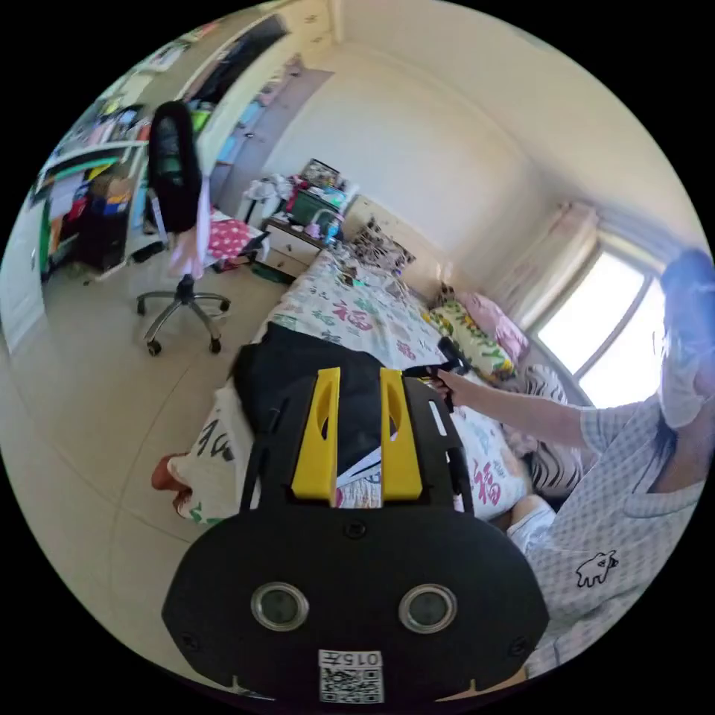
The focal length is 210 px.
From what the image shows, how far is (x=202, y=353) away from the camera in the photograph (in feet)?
3.678

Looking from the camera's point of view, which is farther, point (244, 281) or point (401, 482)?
point (244, 281)

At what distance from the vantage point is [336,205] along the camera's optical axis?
2012 millimetres

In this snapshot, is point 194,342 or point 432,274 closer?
point 194,342

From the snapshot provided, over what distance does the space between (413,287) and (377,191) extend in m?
1.464

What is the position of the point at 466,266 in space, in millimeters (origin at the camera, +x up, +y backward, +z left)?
(1531, -2832, -1632)

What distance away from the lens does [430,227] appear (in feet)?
8.223

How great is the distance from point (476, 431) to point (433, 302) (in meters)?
2.319

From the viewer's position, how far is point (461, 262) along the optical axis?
2.799 m

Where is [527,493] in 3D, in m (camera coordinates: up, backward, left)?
(-0.862, -0.972, -1.104)

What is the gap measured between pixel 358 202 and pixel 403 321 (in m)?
1.858

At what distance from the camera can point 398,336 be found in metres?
1.446

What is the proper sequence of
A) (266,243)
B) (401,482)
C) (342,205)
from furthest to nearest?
1. (342,205)
2. (266,243)
3. (401,482)

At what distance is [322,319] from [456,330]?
5.790ft

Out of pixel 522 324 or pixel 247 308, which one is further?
pixel 522 324

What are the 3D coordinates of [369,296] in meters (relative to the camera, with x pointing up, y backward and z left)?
(0.601, -1.792, -0.065)

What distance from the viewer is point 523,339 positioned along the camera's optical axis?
2.084m

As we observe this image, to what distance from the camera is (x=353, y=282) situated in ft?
5.904

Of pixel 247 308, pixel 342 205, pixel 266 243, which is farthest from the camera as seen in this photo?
pixel 342 205

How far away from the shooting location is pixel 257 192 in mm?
1633

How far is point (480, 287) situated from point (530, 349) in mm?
1411

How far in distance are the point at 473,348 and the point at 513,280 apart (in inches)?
62.41

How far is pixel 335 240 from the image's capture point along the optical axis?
87.84 inches
